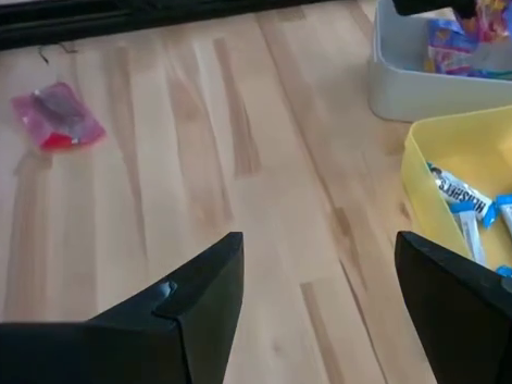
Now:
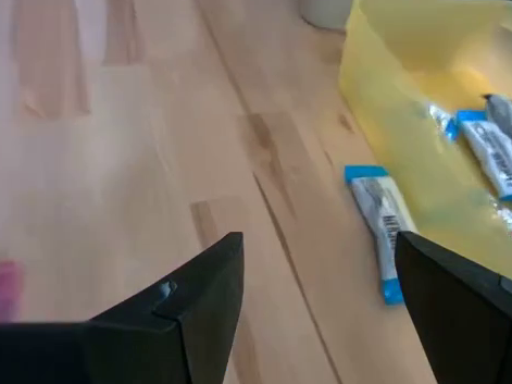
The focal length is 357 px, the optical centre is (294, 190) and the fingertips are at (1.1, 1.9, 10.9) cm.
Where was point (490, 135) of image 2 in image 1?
out of view
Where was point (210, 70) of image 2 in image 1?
[305, 173]
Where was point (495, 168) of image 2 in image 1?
out of view
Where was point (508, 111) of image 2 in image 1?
out of view
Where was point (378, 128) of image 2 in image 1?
[428, 217]
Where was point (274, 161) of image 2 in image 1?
[353, 247]
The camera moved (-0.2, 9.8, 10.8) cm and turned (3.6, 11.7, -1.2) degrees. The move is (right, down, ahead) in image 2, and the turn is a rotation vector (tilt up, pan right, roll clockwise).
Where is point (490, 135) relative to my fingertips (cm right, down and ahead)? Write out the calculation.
In image 1: out of view, so can't triangulate
Estimated depth ≈ 27.7 cm
Right of the camera ≈ 15.4 cm
Down from the camera ≈ -4.4 cm
Offset = (right, down, depth) - fingertips = (15.4, -4.4, 27.7) - (1.1, 1.9, 10.9) = (14.3, -6.3, 16.8) cm
If I closed now, would that point be between the fingertips? no
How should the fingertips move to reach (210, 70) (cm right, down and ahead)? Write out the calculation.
In image 1: (305, 173)
Lens distortion: small
With the camera's turn undone = (305, 173) rotated by (-3.6, -11.7, 1.2) degrees = (232, 195)
Parallax in y = 195 - 70 = 125 px
Pixels from centre = 195 - 190 = 5 px
Depth = (focal length × move down - pixels from centre × move ahead) / parallax = (357 × 9.8 - 5 × 10.8) / 125 = (3498.6 - 54) / 125 = 3444.6 / 125 = 27.6 cm
Right of the camera ≈ -6.6 cm
Down from the camera ≈ -9.4 cm
Offset = (right, down, depth) - fingertips = (-6.6, -9.4, 27.6) - (1.1, 1.9, 10.9) = (-7.7, -11.3, 16.7) cm
If I closed now, would that point be between the fingertips? no
